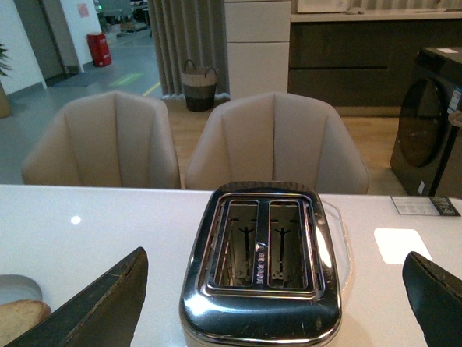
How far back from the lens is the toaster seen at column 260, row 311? Close to 27.5 centimeters.
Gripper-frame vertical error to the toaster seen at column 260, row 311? A correction of 16.1 centimeters down.
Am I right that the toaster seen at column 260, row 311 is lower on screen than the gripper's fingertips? Yes.
